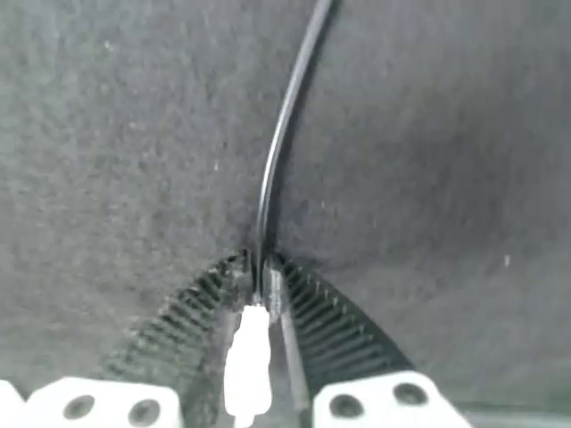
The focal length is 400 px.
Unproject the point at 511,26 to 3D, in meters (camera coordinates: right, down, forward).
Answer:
(0.047, -0.037, 0.083)

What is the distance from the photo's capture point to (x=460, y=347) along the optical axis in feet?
0.458

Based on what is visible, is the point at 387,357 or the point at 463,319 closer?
the point at 387,357

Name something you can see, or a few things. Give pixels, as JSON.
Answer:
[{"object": "plug", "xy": [247, 357]}, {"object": "black cord", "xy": [285, 116]}]

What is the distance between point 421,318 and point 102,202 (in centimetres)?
10.5

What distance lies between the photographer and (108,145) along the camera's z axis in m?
0.103

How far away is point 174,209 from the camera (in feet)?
0.373

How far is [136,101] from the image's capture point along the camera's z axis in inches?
3.80

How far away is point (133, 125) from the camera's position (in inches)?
3.93

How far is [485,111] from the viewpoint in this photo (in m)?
0.093

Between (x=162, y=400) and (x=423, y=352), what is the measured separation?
0.100 metres

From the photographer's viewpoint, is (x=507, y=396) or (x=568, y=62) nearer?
(x=568, y=62)

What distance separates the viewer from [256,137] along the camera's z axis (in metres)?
0.100

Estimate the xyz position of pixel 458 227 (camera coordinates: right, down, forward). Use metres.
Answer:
(0.049, 0.006, 0.112)

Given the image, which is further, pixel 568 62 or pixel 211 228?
pixel 211 228

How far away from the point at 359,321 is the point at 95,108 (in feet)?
0.265

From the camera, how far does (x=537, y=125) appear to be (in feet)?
0.309

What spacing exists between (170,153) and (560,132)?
94 mm
